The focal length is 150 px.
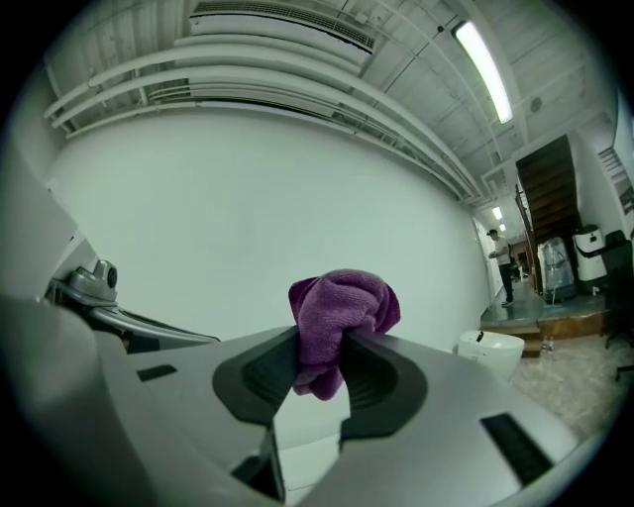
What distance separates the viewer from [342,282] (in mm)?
104

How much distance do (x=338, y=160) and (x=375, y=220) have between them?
57.7 centimetres

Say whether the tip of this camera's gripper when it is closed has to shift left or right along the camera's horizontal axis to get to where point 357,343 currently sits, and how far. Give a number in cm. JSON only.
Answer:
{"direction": "right", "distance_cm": 3.0}

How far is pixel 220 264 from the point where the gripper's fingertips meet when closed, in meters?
0.703

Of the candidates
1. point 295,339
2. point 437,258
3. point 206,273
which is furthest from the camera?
point 437,258

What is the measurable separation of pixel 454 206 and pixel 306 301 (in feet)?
10.096

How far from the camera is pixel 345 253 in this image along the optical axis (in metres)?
0.901

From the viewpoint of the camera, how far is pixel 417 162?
1448 mm

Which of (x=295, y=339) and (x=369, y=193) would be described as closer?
(x=295, y=339)

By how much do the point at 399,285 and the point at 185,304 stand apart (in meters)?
1.283

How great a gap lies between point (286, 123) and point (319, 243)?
3.619ft

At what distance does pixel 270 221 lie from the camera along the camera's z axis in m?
0.781

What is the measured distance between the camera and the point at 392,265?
1.025 meters

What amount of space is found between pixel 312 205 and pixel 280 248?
342 millimetres

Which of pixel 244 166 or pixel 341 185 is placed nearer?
pixel 244 166

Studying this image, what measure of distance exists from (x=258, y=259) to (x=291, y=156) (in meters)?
0.765

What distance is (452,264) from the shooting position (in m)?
1.437

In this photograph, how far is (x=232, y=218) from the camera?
2.314 feet

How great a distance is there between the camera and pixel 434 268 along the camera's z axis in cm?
124.3

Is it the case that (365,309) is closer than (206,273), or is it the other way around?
(365,309)

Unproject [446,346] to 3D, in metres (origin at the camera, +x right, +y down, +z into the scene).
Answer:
(1.273, 0.915, 1.093)

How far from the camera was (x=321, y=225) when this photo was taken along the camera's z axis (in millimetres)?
890

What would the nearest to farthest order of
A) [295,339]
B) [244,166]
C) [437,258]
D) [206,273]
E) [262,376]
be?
[262,376] → [295,339] → [206,273] → [244,166] → [437,258]

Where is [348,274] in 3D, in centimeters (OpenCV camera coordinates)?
(2.1, 1.4, 10.5)

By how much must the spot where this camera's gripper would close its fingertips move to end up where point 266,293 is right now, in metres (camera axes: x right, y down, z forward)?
(-0.245, 0.133, 0.580)

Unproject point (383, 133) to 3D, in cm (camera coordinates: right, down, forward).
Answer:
(69.1, -130.9, 127.2)

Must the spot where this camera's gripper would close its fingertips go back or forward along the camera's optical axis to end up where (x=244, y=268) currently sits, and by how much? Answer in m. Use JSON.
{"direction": "forward", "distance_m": 0.568}
